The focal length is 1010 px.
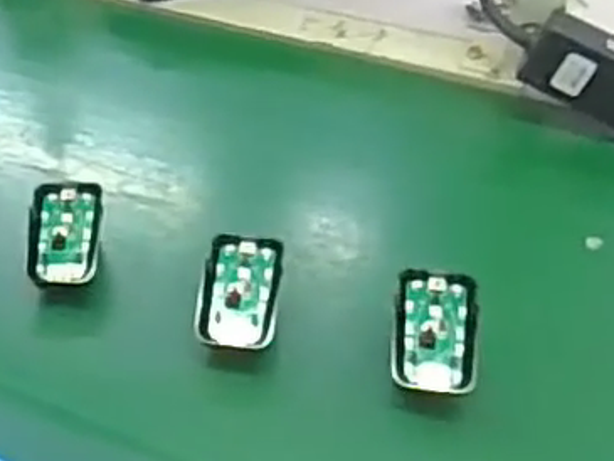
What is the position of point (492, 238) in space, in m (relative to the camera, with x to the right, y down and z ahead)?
(0.150, 0.005, 0.852)

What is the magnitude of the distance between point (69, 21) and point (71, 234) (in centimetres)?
42.3

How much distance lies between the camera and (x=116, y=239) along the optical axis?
2.068 ft

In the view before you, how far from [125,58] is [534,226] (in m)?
0.417

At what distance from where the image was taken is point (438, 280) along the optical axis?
577mm

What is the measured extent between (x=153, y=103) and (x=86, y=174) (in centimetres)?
31.0

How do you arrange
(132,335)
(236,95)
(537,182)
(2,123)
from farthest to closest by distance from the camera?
(236,95) → (537,182) → (2,123) → (132,335)

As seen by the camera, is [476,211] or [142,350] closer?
[142,350]

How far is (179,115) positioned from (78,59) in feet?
0.383

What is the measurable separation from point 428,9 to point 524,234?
202 mm

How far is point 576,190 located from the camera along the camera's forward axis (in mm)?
819

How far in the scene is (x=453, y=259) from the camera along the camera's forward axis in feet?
2.851

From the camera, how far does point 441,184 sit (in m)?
0.851

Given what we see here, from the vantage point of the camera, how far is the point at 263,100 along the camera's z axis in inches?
37.02

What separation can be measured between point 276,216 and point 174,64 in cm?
17.7

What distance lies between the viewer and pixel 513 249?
85.5cm

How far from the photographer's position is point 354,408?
0.647m

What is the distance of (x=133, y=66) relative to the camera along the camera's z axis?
97.5 centimetres

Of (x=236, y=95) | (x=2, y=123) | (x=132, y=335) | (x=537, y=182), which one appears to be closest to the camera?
(x=132, y=335)

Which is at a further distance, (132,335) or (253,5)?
(253,5)

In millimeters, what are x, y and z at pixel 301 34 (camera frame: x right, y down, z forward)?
(-4, -162, 833)

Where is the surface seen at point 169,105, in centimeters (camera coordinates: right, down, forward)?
(-13.6, -12.3, 98.4)
